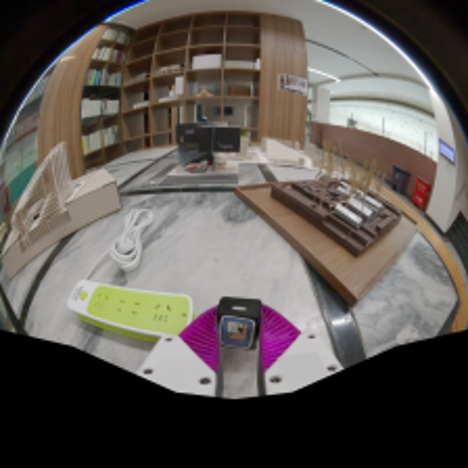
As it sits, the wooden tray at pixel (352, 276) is 2.3 cm tall.
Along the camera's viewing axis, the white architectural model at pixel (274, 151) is 100.5 cm out.
